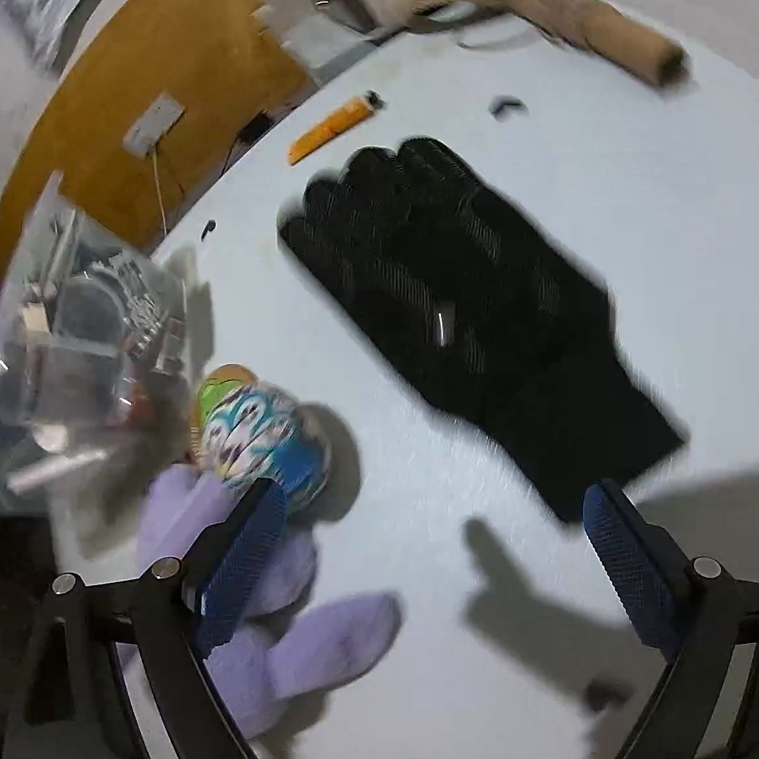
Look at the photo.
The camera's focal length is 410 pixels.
Scanning the image left to right, which of the black glove or the lilac plush toy would the arm reach last?
(A) the lilac plush toy
(B) the black glove
Answer:
(B)
Sweeping a vertical line from the image's left edge toward its right, would it reach the lilac plush toy before the black glove?
(A) yes
(B) no
Answer:
(A)
